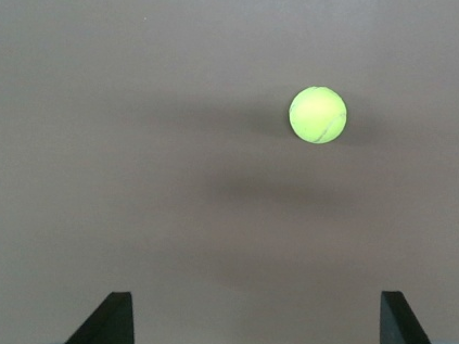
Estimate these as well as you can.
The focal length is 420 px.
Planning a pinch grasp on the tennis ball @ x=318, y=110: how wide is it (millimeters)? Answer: The tennis ball @ x=318, y=110: about 63 millimeters.
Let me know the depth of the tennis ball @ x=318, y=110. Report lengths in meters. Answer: It's roughly 0.468 meters from the lens.
